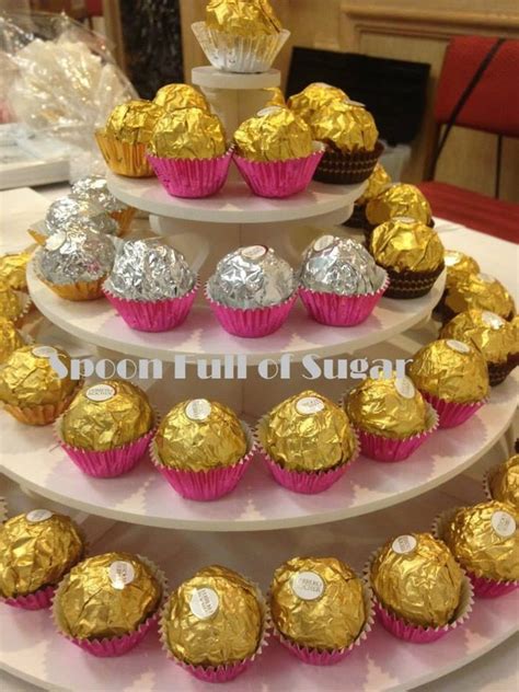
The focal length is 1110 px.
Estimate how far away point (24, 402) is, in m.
0.438
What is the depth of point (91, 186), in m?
0.535
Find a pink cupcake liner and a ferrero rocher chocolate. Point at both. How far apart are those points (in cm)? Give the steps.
Pink cupcake liner: pixel (153, 311), depth ≈ 42.1 cm
Ferrero rocher chocolate: pixel (106, 597), depth ≈ 40.0 cm
Offset across the image ≈ 10.5 cm
Depth offset = 42.1 - 40.0 = 2.1 cm
Total distance = √(offset across the image² + depth offset²) = √(10.5² + 2.1²) = 10.7 cm
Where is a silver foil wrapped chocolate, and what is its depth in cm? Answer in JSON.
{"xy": [149, 272], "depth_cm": 42.2}
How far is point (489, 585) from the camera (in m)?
0.431
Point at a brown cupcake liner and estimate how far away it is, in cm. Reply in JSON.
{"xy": [347, 165], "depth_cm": 45.9}
